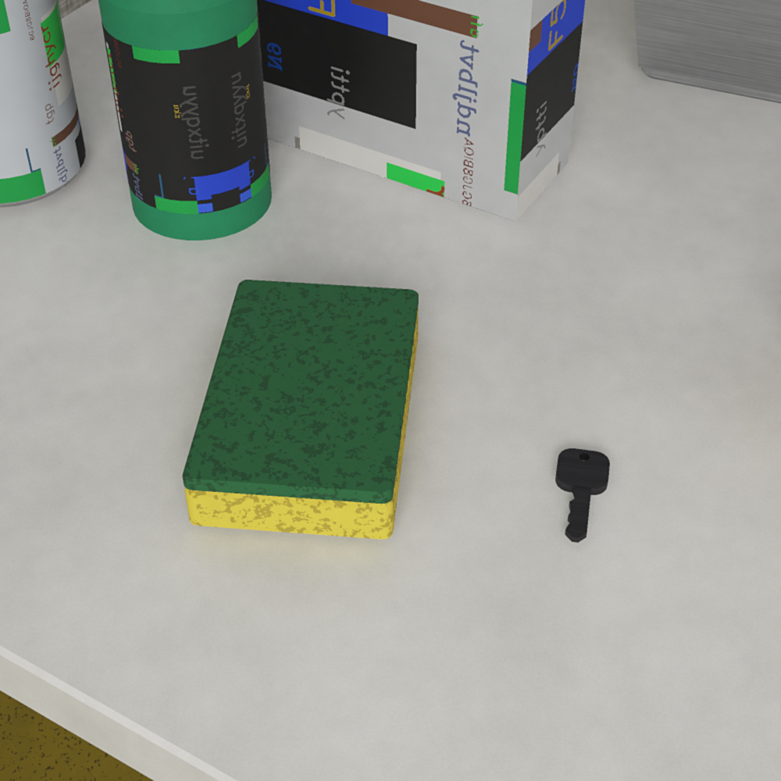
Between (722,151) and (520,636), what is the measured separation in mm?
321

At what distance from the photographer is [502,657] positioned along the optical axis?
438 mm

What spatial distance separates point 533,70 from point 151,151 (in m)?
0.17

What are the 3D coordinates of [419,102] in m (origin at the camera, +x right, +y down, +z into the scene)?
(0.013, -0.132, 0.604)

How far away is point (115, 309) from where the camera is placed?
57.1 centimetres

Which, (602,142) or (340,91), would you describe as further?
(602,142)

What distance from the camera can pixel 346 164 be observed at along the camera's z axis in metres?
0.65

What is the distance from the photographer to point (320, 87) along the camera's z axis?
63.0 centimetres

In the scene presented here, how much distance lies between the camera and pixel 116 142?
2.192ft

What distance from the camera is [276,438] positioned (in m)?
0.48

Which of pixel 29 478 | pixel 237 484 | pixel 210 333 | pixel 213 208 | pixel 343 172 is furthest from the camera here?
pixel 343 172

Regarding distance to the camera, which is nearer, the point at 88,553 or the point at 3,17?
the point at 88,553

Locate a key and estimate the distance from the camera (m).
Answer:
(581,485), 0.489 m

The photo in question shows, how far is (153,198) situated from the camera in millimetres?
597

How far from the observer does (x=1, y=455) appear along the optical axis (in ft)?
1.66

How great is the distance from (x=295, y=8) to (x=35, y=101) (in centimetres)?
12.6

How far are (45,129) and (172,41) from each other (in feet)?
0.33

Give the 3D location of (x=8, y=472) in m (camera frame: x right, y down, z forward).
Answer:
(-0.145, 0.031, 0.500)
